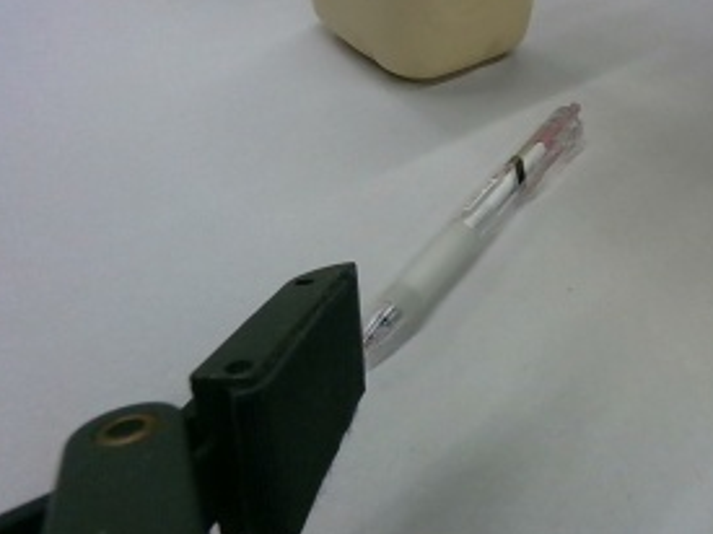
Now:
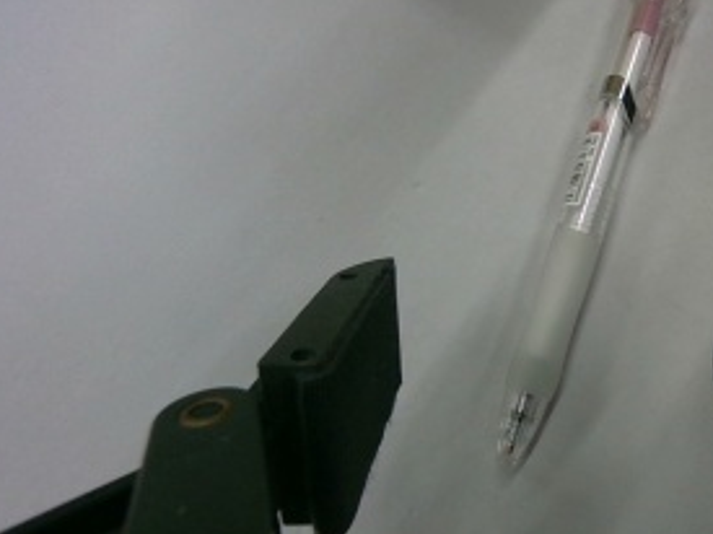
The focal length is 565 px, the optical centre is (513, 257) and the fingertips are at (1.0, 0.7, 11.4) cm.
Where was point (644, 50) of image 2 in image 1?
[540, 153]
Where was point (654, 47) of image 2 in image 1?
[548, 155]
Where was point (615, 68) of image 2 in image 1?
[518, 153]
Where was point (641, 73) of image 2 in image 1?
[534, 165]
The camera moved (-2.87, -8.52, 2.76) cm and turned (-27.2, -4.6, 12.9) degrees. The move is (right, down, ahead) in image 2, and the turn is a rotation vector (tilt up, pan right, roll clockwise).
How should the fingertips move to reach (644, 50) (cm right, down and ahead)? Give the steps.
Match in image 1: (540, 153)
Lens distortion: small
Corrected for the turn = (540, 153) rotated by (27.2, 4.6, -12.9) degrees = (533, -189)
Disparity in y = -189 − 50 = -239 px
Pixels from centre = -189 − 257 = -446 px
Depth = (focal length × move down − pixels from centre × move ahead) / disparity = (565 × (-8.52) − (-446) × 2.76) / (-239) = (-4813.8 − (-1230.96)) / (-239) = -3582.84 / (-239) = 15.0 cm
Right of the camera = (x − centre x) × depth / focal length = (644 − 513) × 15.0 / 565 = 3.5 cm
Down from the camera = (y − centre y) × depth / focal length = (50 − 257) × 15.0 / 565 = -5.5 cm
Offset = (right, down, depth) − fingertips = (3.5, -5.5, 15.0) − (1.0, 0.7, 11.4) = (2.5, -6.2, 3.6) cm
Between the fingers? no
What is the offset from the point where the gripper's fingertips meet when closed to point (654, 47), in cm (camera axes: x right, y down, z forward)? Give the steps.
Match in image 1: (548, 155)
Lens distortion: small
Corrected for the turn = (548, 155) rotated by (27.2, 4.6, -12.9) degrees = (543, -189)
Disparity in y = -189 − 47 = -236 px
Pixels from centre = -189 − 257 = -446 px
Depth = (focal length × move down − pixels from centre × move ahead) / disparity = (565 × (-8.52) − (-446) × 2.76) / (-236) = (-4813.8 − (-1230.96)) / (-236) = -3582.84 / (-236) = 15.2 cm
Right of the camera = (x − centre x) × depth / focal length = (654 − 513) × 15.2 / 565 = 3.8 cm
Down from the camera = (y − centre y) × depth / focal length = (47 − 257) × 15.2 / 565 = -5.6 cm
Offset = (right, down, depth) − fingertips = (3.8, -5.6, 15.2) − (1.0, 0.7, 11.4) = (2.8, -6.3, 3.8) cm
Between the fingers? no
